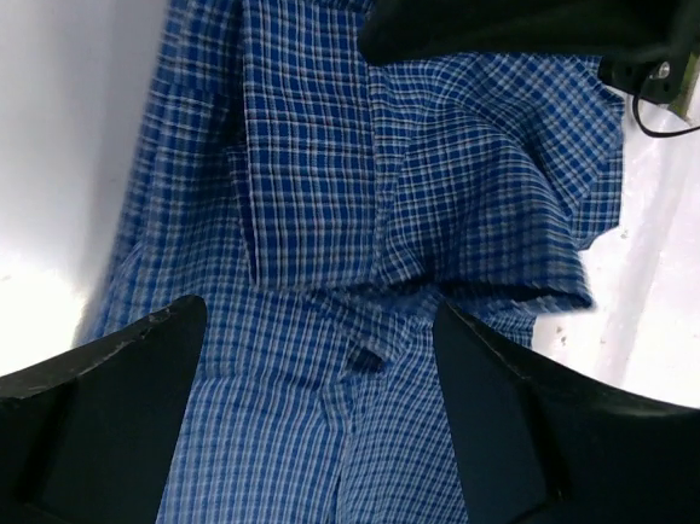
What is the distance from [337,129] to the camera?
0.574 feet

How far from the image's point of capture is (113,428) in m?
0.090

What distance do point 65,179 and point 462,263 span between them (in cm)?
16.7

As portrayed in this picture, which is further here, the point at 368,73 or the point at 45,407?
the point at 368,73

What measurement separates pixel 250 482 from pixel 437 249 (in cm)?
15.7

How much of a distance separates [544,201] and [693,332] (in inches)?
13.61

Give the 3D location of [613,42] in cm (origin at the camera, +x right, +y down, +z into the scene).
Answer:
(6.6, -5.5, 12.0)

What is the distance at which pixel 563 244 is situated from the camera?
17.7 cm

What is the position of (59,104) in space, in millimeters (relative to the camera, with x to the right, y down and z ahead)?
(-115, -62, 182)

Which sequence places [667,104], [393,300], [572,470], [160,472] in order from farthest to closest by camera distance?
[667,104] → [393,300] → [160,472] → [572,470]

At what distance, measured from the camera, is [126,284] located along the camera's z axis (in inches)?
6.96

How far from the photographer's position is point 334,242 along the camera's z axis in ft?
0.564

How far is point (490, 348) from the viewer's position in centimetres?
10.2

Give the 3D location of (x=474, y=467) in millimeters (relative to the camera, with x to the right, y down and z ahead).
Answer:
(28, 46, 106)

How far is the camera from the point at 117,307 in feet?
0.593

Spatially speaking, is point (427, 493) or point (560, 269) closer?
point (560, 269)

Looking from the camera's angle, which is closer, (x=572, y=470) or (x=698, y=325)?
(x=572, y=470)

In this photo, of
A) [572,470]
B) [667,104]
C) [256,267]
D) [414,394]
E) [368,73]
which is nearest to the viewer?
[572,470]

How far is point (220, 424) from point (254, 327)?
2.13 inches

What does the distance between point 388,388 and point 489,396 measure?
17.6 centimetres

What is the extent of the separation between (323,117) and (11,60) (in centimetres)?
12.0

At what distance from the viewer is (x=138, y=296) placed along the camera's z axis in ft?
0.589

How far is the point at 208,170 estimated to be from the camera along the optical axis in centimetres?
17.9
